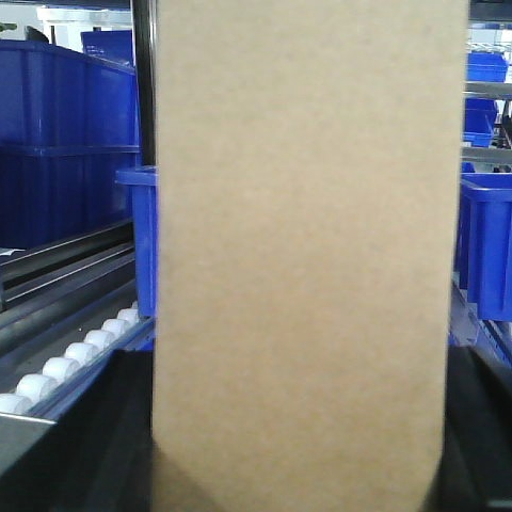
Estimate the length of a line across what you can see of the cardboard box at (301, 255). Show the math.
True size ~ 4.6 cm
Opposite edges: (159, 255), (452, 256)
Size in pixels = sqrt((452 - 159)**2 + (256 - 255)**2) = 293 px
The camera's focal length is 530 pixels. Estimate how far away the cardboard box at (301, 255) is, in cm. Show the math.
Distance from the camera = focal length * true size / size in pixels = 530 * 4.6 / 293 = 8.3 cm
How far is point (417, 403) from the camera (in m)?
0.086
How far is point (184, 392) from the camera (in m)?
0.087
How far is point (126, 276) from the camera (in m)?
0.709
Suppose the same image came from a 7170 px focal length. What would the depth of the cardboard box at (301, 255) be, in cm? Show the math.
Distance from the camera = focal length * true size / size in pixels = 7170 * 4.6 / 293 = 112.6 cm
